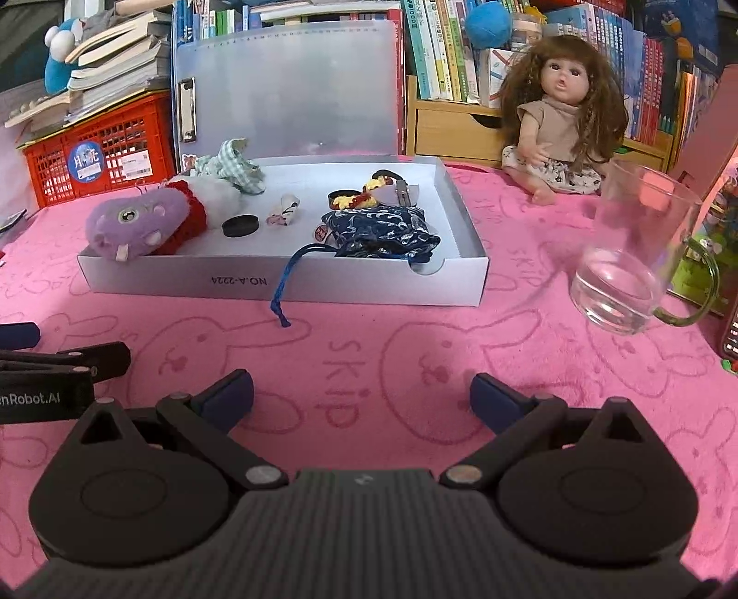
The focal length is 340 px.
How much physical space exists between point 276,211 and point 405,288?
0.156 meters

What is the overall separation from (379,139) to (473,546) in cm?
47.9

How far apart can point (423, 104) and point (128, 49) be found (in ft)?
1.521

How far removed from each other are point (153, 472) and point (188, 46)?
0.538m

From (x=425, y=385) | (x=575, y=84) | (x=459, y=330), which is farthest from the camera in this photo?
(x=575, y=84)

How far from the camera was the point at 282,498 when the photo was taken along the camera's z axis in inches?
1.93

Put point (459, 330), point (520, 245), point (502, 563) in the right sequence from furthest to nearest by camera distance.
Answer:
point (520, 245), point (459, 330), point (502, 563)

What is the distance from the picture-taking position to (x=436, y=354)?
17.4 cm

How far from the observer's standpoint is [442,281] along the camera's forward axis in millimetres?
191

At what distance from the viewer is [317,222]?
295 mm

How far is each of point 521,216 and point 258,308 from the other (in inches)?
10.44

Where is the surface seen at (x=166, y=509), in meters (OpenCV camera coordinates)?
(-0.033, 0.036, 0.041)

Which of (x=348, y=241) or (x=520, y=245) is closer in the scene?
(x=348, y=241)

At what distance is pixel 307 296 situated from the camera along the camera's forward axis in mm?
203

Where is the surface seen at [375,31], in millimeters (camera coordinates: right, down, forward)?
(14, -355, 364)

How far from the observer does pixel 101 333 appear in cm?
18.1

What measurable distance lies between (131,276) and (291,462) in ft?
0.576

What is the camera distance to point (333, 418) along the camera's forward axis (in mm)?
144

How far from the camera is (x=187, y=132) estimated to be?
0.404 meters

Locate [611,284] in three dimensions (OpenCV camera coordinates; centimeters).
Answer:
(16.4, -0.6, 18.7)

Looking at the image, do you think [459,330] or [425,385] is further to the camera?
[459,330]

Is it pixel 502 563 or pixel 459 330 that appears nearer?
pixel 502 563

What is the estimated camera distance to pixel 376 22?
35.7cm
